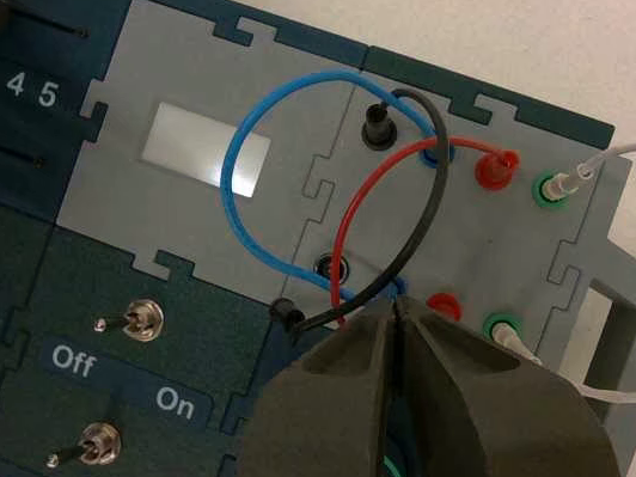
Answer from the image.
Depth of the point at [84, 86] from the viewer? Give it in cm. 21.7 centimeters
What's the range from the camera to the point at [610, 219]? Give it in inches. 7.2 inches
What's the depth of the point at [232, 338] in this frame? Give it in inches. 8.2 inches
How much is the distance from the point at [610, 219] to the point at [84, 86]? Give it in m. 0.216 meters
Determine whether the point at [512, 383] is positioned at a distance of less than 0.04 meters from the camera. No
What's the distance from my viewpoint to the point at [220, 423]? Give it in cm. 20.9 centimeters
